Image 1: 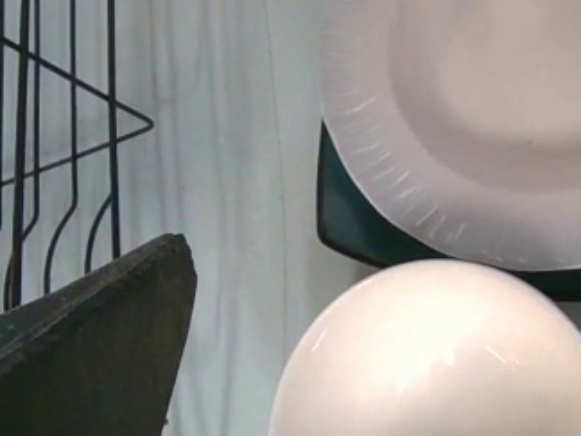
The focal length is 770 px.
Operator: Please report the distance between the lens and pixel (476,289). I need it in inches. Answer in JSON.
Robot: {"value_in": 9.8}
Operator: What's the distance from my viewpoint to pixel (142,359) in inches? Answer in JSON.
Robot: {"value_in": 5.2}
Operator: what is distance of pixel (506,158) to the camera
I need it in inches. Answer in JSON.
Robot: {"value_in": 11.2}
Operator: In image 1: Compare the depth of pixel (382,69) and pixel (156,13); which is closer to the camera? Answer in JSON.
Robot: {"value": "pixel (382,69)"}
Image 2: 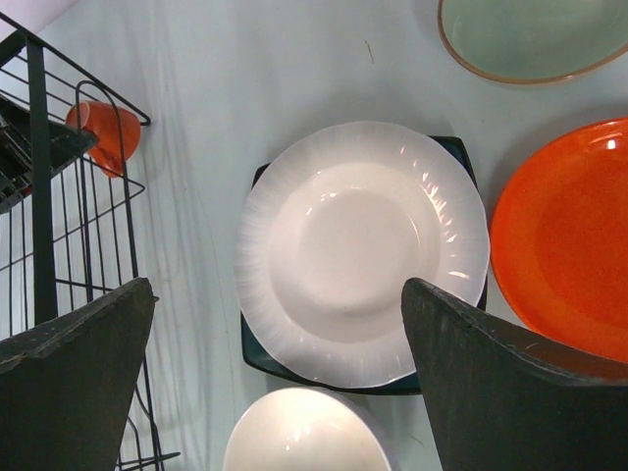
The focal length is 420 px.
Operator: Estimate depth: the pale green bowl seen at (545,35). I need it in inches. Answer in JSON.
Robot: {"value_in": 12.3}
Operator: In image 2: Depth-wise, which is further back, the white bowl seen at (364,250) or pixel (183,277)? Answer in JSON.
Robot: {"value": "pixel (183,277)"}
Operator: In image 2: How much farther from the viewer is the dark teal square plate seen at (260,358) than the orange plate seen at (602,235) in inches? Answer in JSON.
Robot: {"value_in": 2.3}
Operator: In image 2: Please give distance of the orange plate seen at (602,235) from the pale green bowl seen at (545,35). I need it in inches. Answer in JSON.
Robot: {"value_in": 5.9}
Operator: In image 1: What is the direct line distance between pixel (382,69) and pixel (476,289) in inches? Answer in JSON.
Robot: {"value_in": 4.0}
